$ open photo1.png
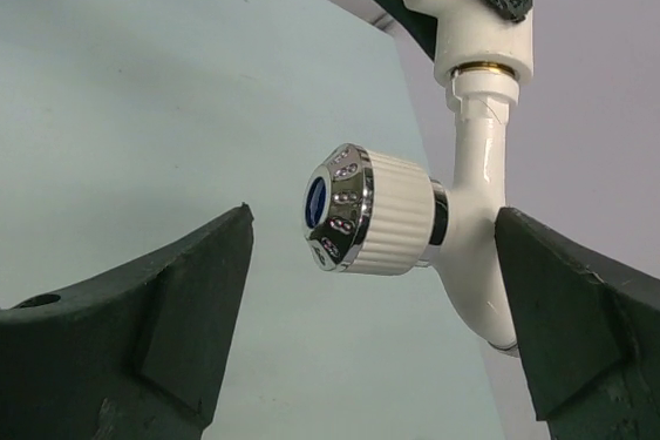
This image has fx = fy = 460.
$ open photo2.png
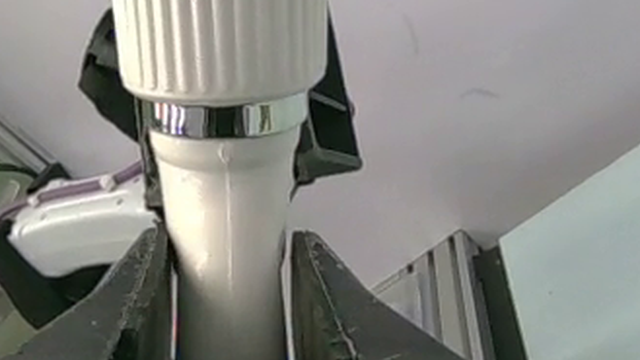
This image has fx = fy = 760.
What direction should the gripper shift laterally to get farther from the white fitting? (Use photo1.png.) left
